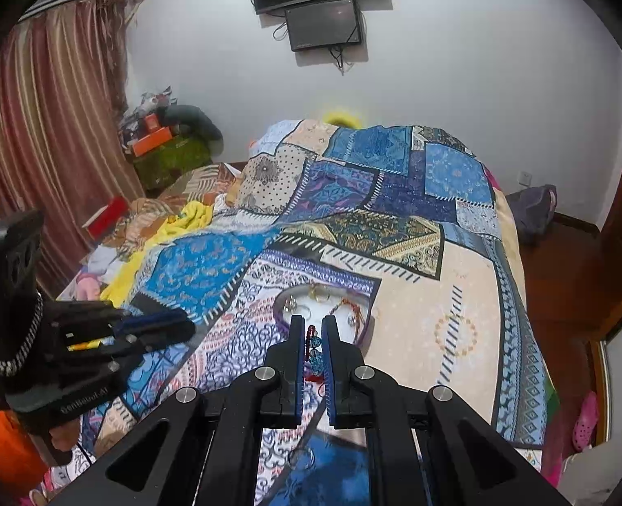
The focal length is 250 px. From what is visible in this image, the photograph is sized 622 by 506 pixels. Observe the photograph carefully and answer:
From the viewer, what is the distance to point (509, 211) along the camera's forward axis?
20.54 inches

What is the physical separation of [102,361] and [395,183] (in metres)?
0.671

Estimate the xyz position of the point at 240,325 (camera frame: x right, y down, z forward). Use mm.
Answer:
(-82, 84, 279)

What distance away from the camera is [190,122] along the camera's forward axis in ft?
4.723

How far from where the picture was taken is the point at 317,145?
74.7cm

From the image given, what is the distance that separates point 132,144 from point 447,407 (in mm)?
1869

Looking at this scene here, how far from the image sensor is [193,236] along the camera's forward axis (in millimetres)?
511

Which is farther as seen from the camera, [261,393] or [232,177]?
[232,177]

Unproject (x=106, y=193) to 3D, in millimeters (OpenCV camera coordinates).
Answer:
(-1477, -445, 1343)

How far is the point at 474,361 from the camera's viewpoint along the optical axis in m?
0.207

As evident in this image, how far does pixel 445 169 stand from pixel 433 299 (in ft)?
1.622

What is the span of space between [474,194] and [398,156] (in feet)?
0.818

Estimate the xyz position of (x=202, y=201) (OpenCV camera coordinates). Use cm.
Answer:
(-47.5, -22.9, 101.9)

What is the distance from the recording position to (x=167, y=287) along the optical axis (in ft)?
1.152

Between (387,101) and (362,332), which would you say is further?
(387,101)

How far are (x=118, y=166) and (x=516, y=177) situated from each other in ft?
9.064

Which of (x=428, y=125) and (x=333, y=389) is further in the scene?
(x=428, y=125)

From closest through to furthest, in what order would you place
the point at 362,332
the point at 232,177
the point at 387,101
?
the point at 362,332
the point at 232,177
the point at 387,101

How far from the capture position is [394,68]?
1.050 metres

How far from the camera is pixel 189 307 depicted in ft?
0.979

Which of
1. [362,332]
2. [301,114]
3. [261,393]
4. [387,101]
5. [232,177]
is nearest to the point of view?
[261,393]

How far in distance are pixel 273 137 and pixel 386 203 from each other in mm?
435

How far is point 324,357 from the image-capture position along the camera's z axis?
0.300 ft
